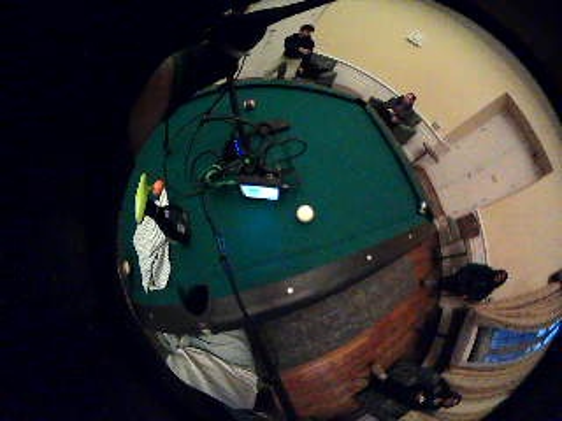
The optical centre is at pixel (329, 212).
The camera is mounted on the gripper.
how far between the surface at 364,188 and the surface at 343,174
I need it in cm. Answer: Around 9.8 centimetres.
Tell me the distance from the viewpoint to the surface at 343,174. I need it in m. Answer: That's 0.527 metres.
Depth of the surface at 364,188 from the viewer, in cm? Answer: Depth: 54.3 centimetres.
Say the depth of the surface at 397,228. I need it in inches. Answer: Somewhere near 20.6 inches.
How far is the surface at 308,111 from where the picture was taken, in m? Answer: Depth: 0.597 metres.
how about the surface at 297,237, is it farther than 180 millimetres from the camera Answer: yes
